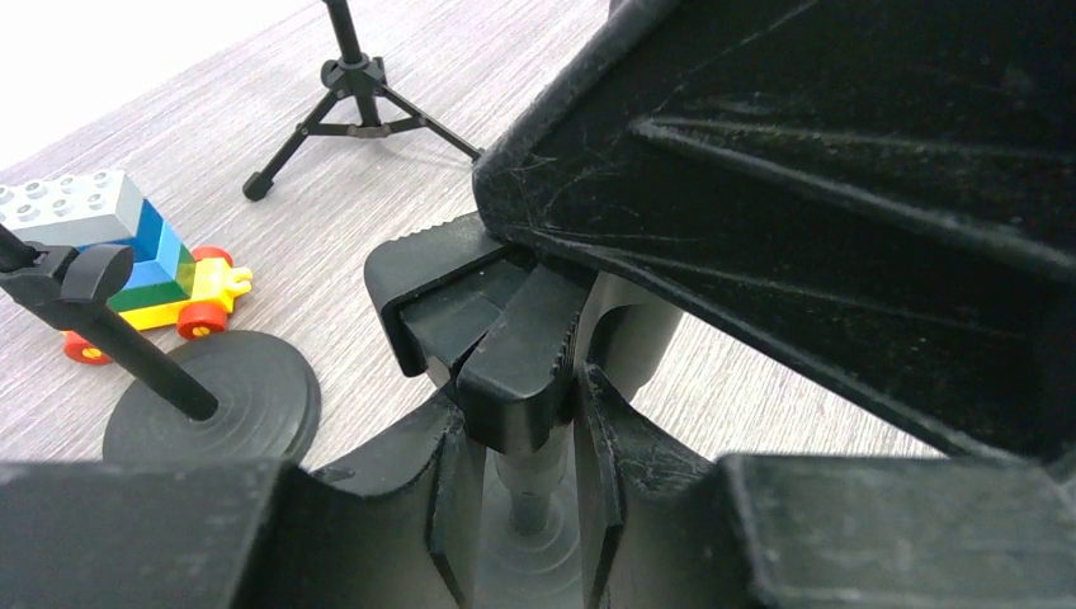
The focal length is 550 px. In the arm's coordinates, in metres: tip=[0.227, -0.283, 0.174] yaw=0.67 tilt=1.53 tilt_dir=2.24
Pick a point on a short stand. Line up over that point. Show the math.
Short stand: pixel (353, 75)
Where the gripper would land: (538, 522)
Error right in the image ≈ -0.133 m
Error up in the image ≈ 0.299 m
Image right, in the arm's axes = (cos(yaw), sin(yaw)) = (cos(0.67), sin(0.67)) = (0.784, 0.621)
Image up, in the arm's axes = (-sin(yaw), cos(yaw)) = (-0.621, 0.784)
Move = error right * image right + error up * image up = -0.133 * (0.784, 0.621) + 0.299 * (-0.621, 0.784) = (-0.290, 0.152) m
Target = tip + move = (0.227, -0.283) + (-0.290, 0.152) = (-0.063, -0.131) m
Distance to move = sqrt((-0.290)^2 + 0.152^2) = 0.327 m
Lined up already (within 0.02 m)? 0.327 >= 0.02, so no
